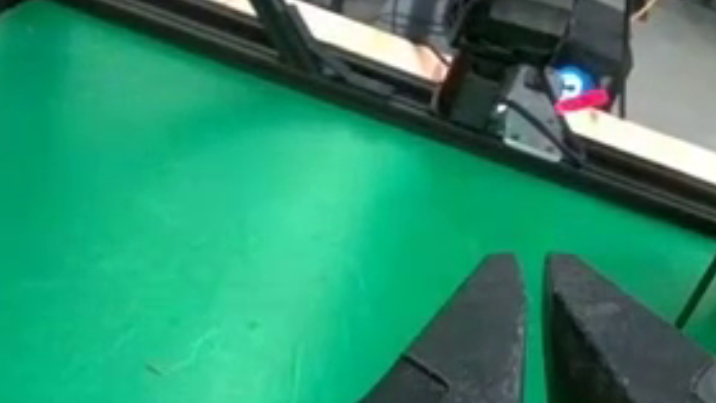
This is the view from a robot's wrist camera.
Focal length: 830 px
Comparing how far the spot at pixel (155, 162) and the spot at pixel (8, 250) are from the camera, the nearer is the spot at pixel (8, 250).
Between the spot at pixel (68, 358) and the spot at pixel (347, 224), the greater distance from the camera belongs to the spot at pixel (347, 224).
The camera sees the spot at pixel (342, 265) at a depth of 52.3 cm.
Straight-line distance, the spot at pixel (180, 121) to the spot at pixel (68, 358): 23.5 cm.
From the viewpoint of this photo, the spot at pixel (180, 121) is 61.1 cm away.
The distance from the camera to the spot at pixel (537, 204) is 64.7 cm.
